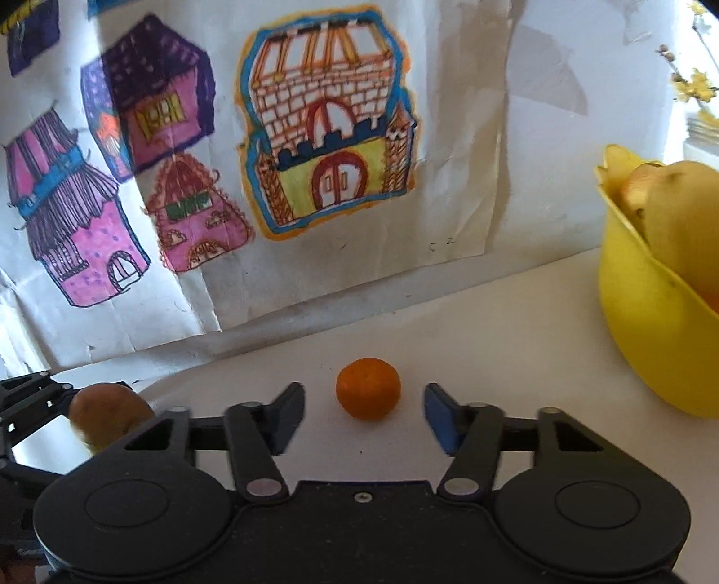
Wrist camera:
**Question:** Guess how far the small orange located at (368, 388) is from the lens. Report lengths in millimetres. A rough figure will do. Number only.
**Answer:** 163

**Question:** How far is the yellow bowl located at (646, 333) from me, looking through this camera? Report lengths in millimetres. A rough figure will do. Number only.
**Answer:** 128

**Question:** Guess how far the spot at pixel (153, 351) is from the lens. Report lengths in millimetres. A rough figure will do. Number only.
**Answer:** 186

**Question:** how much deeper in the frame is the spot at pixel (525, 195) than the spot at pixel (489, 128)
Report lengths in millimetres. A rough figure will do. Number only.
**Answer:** 39

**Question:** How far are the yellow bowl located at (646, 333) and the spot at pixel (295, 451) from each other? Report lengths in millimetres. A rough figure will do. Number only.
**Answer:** 197

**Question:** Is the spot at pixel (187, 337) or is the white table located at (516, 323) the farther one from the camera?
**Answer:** white table located at (516, 323)

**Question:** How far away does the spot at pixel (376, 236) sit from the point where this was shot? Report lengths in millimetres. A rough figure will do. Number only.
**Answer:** 178

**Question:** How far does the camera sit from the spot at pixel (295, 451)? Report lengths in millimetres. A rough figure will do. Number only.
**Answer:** 165

